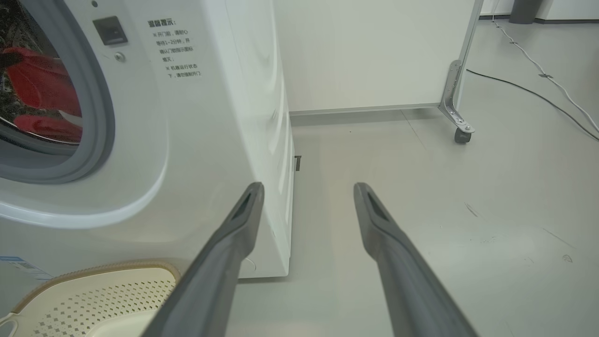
Which would the camera see as farther away: the spot at pixel [188, 143] or the castor at pixel [461, 135]? Answer: the castor at pixel [461, 135]
Say the depth of the spot at pixel [333, 57]. (Unit: centimetres) A rough figure will do. Say it as you would aloud. Answer: seventy-three centimetres
Quick one: how much further out is the spot at pixel [178, 98] than the spot at pixel [244, 213] (centimetres)? A rough figure will do. Say it as you would aloud. Answer: twelve centimetres
Is it the spot at pixel [393, 119] or the spot at pixel [337, 61] that's farther from the camera? Answer: the spot at pixel [393, 119]
